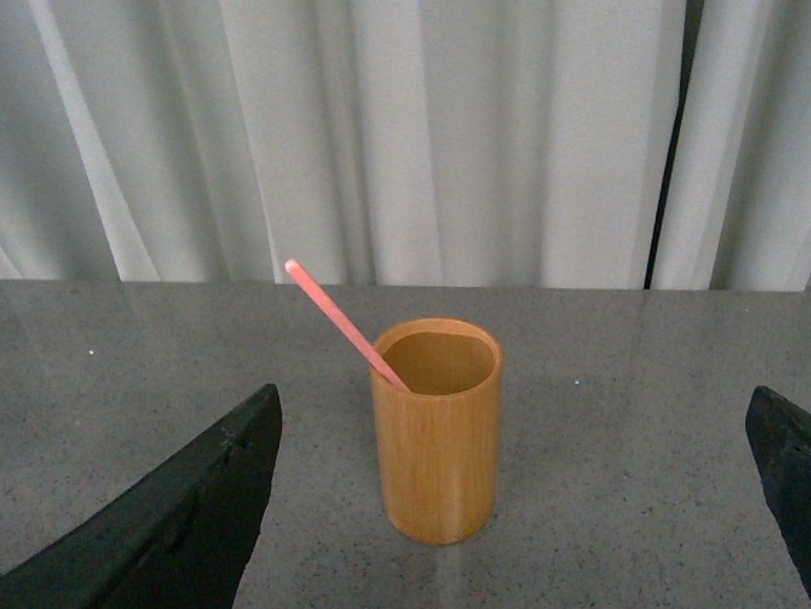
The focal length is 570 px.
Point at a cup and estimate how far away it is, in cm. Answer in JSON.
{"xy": [438, 431], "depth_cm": 31.9}
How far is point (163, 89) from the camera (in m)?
0.575
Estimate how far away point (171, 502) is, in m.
0.070
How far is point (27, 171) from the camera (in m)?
0.633
